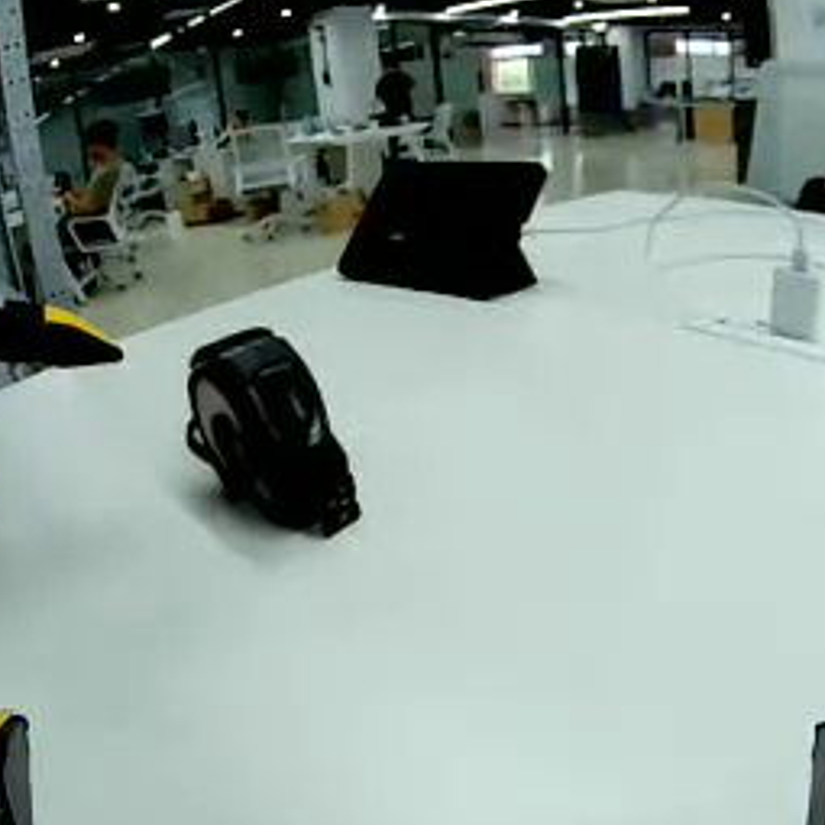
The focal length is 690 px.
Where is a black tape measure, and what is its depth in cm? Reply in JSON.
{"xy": [260, 431], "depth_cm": 31.4}
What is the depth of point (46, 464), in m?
0.424
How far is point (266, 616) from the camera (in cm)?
26.8
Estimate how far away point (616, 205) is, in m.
1.009
